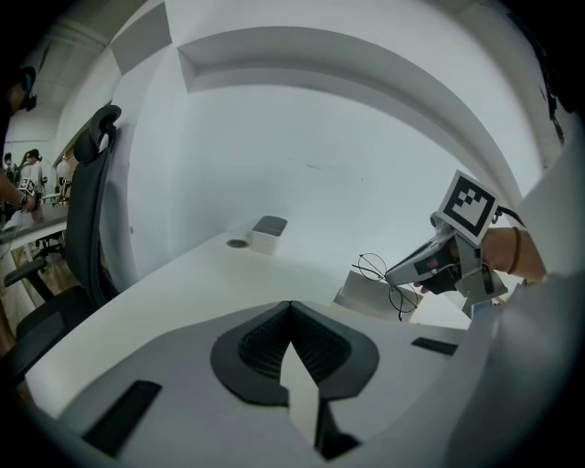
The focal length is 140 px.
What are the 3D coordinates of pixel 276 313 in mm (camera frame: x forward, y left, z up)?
(87, 10, -54)

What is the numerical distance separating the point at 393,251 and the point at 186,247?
0.866 m

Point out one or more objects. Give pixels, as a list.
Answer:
- case (368, 296)
- glasses (379, 276)

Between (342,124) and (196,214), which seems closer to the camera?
(342,124)

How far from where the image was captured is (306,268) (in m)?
0.343

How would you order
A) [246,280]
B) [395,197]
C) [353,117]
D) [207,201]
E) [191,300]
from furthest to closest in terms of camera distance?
[207,201] > [395,197] > [353,117] > [246,280] > [191,300]

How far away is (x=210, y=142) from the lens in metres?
0.389

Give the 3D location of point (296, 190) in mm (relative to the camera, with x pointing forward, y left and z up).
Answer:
(428, -18, 143)

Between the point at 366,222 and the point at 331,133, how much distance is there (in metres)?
0.314

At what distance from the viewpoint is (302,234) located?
472 millimetres

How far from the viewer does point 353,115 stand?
0.333m

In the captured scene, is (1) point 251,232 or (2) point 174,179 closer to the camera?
(1) point 251,232

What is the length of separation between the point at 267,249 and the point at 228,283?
0.521 feet

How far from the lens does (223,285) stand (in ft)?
0.723

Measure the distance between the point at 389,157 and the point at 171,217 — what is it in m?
0.868

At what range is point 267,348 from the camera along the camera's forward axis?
0.237ft

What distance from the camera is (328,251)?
1.525 ft

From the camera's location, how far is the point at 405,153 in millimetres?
351
